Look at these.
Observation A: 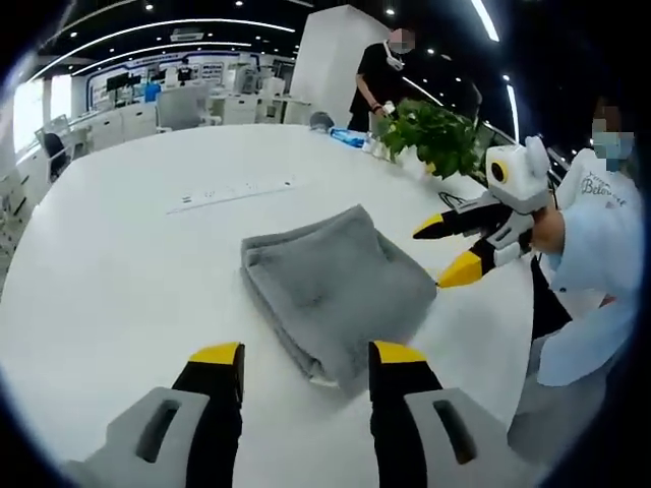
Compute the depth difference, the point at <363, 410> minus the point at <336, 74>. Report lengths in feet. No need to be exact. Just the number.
-7
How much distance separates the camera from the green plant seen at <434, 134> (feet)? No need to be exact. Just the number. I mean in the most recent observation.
2
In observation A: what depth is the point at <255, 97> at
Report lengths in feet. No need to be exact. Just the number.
7
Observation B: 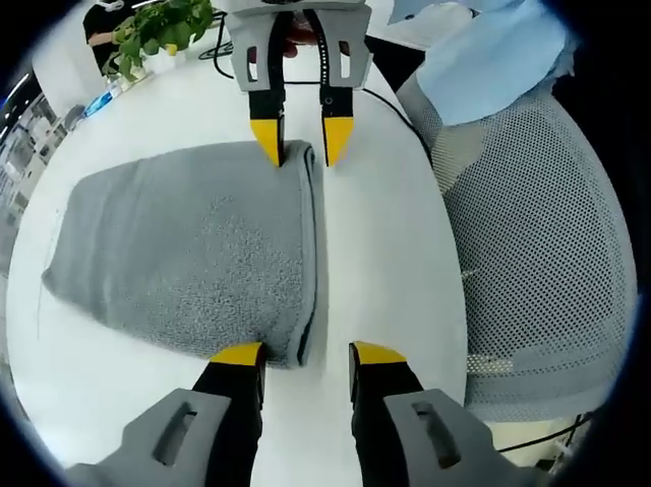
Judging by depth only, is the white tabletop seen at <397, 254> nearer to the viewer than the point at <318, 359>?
no
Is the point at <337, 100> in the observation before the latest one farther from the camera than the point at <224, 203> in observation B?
yes
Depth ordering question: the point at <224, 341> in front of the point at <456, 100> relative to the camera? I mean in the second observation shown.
yes
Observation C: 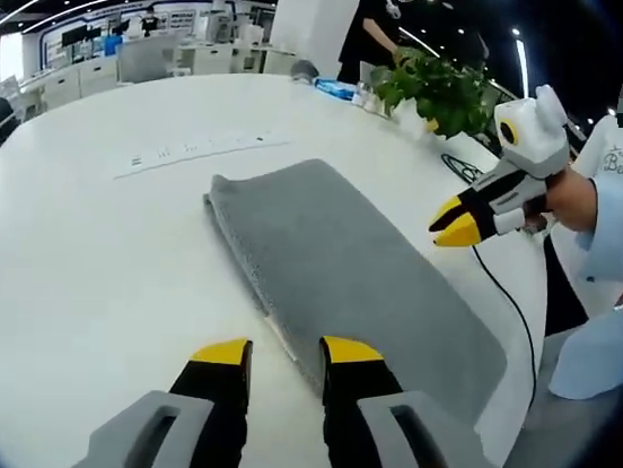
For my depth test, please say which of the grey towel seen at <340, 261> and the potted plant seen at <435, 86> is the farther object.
potted plant
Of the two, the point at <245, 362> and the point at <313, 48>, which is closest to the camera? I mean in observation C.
point at <245, 362>
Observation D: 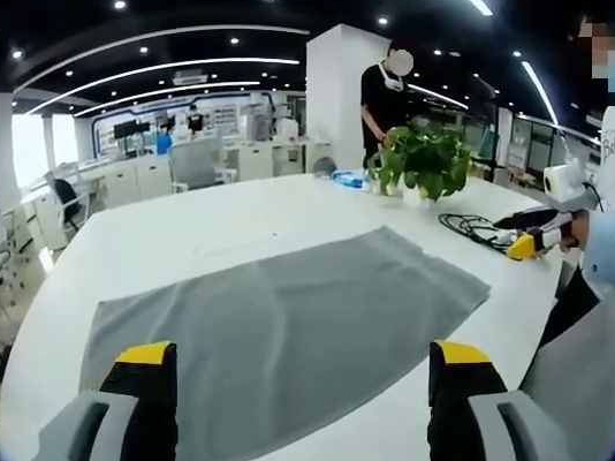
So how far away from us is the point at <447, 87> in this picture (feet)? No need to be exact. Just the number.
14
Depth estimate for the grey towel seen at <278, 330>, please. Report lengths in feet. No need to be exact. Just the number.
1
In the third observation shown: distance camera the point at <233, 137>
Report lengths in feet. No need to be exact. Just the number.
1
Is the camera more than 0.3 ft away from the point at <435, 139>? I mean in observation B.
yes
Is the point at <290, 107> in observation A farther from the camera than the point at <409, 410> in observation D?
yes
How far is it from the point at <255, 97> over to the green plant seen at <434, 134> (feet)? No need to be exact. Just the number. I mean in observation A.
8
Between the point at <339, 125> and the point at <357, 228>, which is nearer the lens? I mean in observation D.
point at <357, 228>
